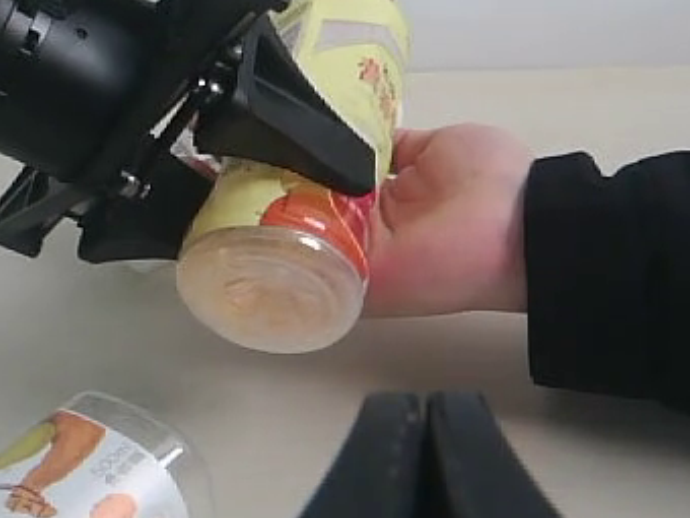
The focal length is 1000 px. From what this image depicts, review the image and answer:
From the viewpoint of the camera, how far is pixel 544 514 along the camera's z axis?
89 mm

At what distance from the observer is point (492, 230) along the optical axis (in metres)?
0.357

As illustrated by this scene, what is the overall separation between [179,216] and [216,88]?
0.191 ft

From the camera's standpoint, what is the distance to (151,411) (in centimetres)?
43.2

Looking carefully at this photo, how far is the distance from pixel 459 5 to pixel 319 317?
0.412m

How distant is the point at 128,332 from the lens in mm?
479

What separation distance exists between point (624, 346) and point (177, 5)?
0.611 ft

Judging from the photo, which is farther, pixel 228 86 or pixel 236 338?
pixel 236 338

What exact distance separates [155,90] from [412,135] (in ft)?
0.467

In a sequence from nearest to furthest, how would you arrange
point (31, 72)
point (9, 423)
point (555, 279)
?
point (31, 72)
point (555, 279)
point (9, 423)

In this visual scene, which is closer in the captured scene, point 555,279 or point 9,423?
point 555,279

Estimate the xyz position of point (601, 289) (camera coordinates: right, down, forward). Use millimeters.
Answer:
(88, 11, 340)

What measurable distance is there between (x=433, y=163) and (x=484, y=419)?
0.276 meters

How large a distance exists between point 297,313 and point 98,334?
7.79 inches

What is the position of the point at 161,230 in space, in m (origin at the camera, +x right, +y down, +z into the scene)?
(-0.060, -0.010, 0.333)

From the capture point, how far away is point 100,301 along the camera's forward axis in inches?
19.75

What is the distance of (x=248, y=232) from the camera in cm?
28.9

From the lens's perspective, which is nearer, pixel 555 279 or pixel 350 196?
pixel 350 196

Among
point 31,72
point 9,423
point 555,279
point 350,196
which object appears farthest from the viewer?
point 9,423

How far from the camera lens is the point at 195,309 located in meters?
0.316

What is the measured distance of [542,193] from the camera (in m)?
0.354

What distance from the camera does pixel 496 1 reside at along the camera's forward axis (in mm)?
659

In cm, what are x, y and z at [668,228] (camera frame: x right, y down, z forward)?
(10.8, -1.0, 32.9)
